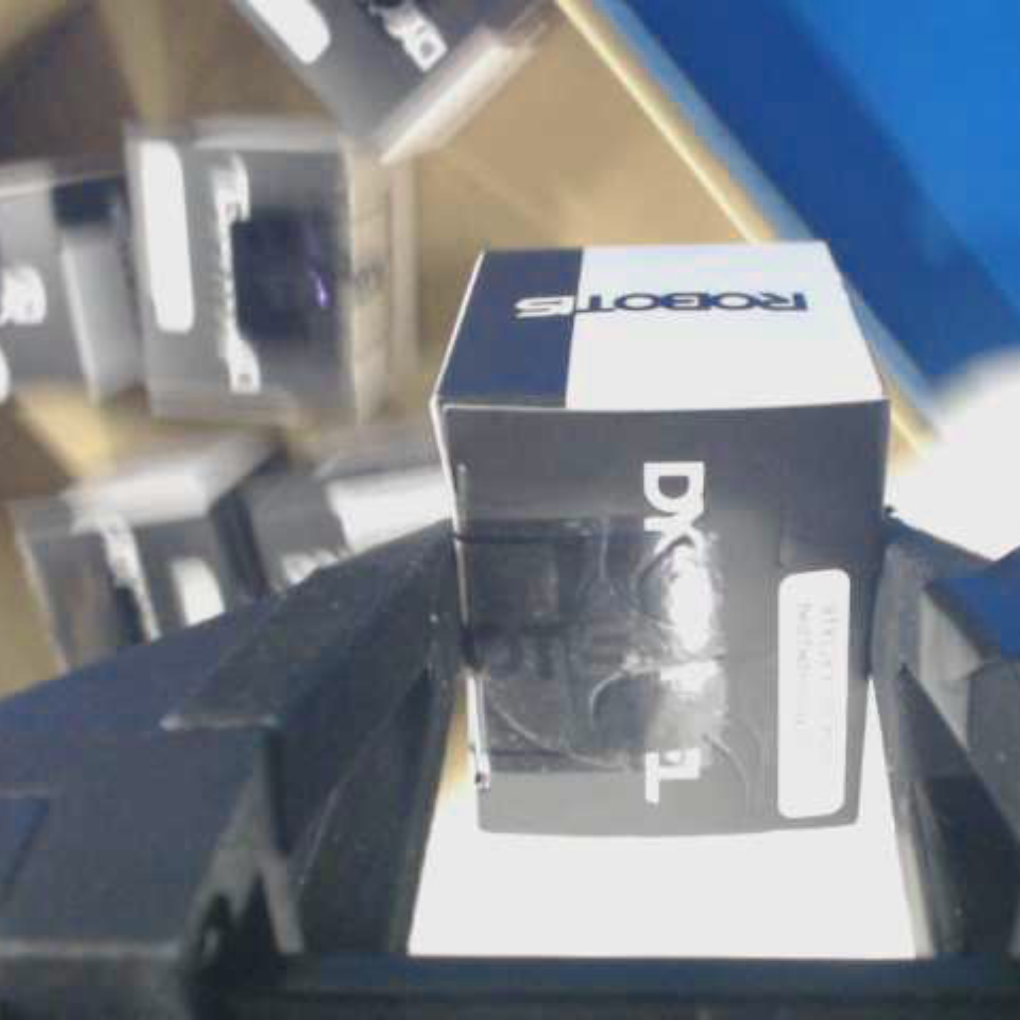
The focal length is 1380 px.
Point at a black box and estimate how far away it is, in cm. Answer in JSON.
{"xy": [139, 553], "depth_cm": 32.8}
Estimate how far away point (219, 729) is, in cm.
9.0
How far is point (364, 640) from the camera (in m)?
0.112
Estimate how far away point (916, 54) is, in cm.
32.3
